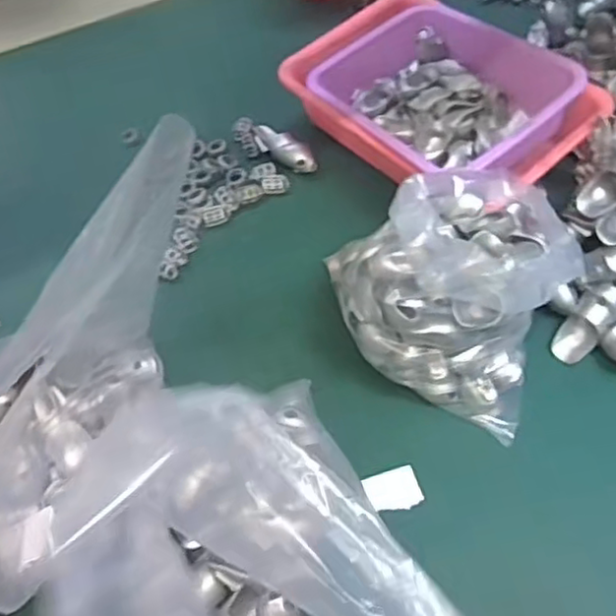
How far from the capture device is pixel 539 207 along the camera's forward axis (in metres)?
0.69

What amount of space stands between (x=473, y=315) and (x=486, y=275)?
5.4 centimetres

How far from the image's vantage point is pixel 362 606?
383mm

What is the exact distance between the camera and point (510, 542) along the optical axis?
74.7 cm

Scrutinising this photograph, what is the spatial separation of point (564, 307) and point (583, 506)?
0.21 metres

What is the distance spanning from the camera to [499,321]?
2.024ft

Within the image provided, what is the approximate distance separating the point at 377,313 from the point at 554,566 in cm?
34.9

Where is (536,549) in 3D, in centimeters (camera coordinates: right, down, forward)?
(24.5, 25.7, 73.8)

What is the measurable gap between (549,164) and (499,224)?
132 millimetres

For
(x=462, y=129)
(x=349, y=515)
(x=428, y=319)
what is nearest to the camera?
(x=349, y=515)

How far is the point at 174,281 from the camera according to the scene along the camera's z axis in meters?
0.81

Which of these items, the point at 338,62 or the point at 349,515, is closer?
the point at 349,515

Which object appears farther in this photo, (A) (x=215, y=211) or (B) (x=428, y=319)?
(A) (x=215, y=211)

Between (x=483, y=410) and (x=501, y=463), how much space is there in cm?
10.2

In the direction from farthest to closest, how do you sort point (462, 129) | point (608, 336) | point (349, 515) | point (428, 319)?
point (462, 129) → point (608, 336) → point (428, 319) → point (349, 515)

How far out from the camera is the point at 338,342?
78.8 cm

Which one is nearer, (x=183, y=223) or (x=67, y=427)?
(x=67, y=427)

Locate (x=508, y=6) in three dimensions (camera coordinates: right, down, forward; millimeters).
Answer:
(310, -466, 1027)

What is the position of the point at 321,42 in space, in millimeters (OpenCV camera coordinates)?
(18, -353, 889)

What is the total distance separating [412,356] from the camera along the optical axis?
2.144 ft

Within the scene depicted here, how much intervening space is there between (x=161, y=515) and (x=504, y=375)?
35.0 centimetres

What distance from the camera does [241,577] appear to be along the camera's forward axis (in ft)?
1.96

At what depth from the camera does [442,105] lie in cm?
83.8
